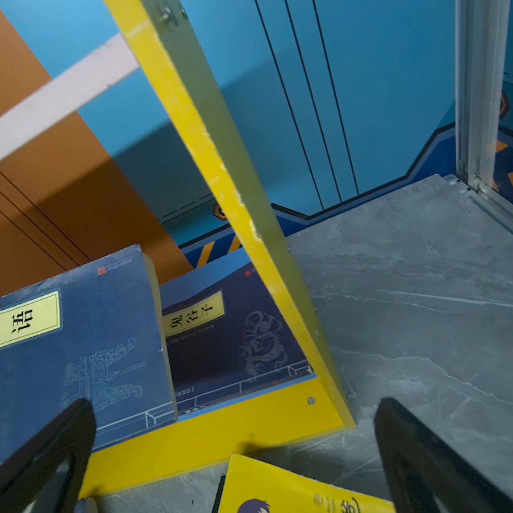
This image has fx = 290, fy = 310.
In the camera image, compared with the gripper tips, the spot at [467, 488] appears lower.
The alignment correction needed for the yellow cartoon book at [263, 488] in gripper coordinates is 3.6 centimeters to the right and 26.9 centimeters down.
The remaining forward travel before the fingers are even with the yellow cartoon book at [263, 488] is 10.6 centimeters.
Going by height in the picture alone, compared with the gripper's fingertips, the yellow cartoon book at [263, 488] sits lower.
